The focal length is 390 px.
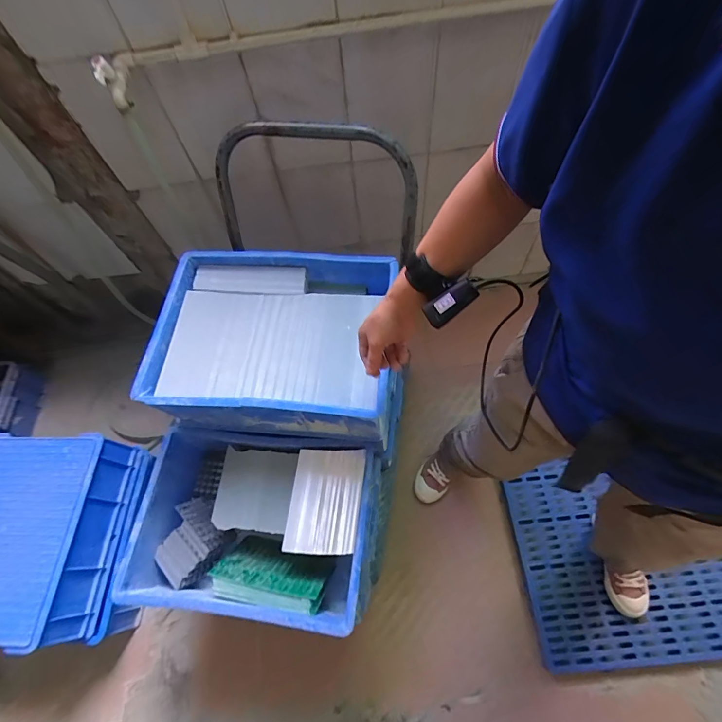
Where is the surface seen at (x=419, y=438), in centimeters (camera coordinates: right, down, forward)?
(19.0, 25.2, 126.0)

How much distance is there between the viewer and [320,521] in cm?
75.4

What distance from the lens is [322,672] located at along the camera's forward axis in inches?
39.78

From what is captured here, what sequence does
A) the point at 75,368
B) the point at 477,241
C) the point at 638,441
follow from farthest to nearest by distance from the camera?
the point at 75,368, the point at 477,241, the point at 638,441

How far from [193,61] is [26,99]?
354 millimetres

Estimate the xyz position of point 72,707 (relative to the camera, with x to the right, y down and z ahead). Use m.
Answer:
(-0.783, 0.940, 1.054)

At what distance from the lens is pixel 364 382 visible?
28.94 inches

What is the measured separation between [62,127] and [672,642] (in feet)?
6.07

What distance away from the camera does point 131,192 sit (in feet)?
3.39

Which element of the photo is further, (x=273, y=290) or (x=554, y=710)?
(x=554, y=710)

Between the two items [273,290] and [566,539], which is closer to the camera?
[273,290]

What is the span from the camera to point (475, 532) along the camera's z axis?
45.63 inches

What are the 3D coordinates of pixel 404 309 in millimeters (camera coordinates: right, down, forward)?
(61, -72, 542)

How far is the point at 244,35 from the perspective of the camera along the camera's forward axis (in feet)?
2.39

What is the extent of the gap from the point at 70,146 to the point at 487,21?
3.100ft

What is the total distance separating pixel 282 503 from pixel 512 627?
0.73 metres

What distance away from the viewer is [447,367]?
1.42 meters

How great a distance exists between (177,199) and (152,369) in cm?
54.4

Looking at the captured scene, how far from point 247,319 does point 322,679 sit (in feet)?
3.08

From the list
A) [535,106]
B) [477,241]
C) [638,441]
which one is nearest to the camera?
[535,106]

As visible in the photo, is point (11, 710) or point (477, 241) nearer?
point (477, 241)

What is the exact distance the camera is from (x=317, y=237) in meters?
1.19

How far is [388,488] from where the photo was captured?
1.08 meters
